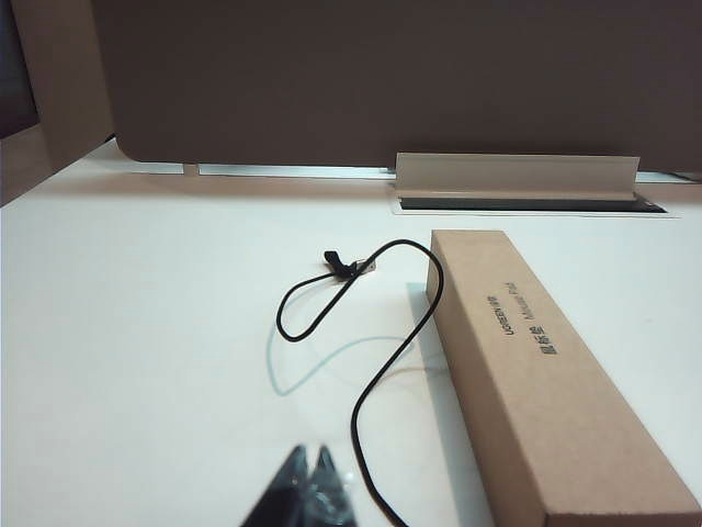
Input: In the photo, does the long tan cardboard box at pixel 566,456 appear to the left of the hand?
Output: No.
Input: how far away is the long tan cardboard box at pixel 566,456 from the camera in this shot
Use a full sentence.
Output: The estimated depth of the long tan cardboard box at pixel 566,456 from the camera is 8.8 inches.
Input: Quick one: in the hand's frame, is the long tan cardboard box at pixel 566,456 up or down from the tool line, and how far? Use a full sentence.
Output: In the gripper's frame, the vertical correction needed to align with the long tan cardboard box at pixel 566,456 is 4.1 inches down.
